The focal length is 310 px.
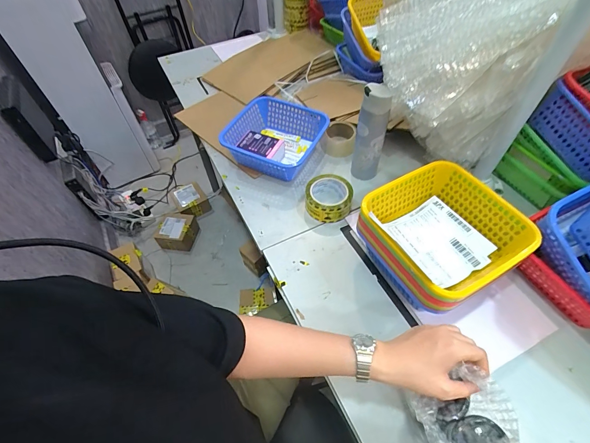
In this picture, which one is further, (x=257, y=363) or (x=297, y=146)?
(x=297, y=146)

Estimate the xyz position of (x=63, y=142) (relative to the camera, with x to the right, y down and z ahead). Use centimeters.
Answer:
(-103.8, -35.5, 137.7)

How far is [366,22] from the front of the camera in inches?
40.12

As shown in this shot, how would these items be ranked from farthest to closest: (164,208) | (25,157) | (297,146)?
1. (164,208)
2. (25,157)
3. (297,146)

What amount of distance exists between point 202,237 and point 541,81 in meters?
1.45

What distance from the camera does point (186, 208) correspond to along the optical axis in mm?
1582

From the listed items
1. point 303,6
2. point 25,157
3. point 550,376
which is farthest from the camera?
point 303,6

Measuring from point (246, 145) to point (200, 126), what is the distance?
34.3cm

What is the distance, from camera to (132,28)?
155.6 cm

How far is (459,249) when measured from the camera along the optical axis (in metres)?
0.56

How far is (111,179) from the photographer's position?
1.73 m

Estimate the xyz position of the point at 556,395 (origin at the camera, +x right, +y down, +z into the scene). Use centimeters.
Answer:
(41.2, 27.4, 48.5)

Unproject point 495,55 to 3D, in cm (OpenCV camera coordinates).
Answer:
(31.4, -26.0, 48.3)

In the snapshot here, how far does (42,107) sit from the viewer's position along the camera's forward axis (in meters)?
1.27

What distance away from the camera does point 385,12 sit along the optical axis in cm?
61.5

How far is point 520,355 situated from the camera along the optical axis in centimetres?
51.8

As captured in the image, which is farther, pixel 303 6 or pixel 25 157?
pixel 303 6

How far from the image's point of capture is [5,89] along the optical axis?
3.517 ft

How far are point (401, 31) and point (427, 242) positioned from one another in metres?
0.38

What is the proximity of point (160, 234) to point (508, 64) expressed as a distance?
1.42m

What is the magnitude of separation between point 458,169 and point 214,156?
589 mm

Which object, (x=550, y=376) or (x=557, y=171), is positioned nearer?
(x=550, y=376)

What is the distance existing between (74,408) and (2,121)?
1240mm
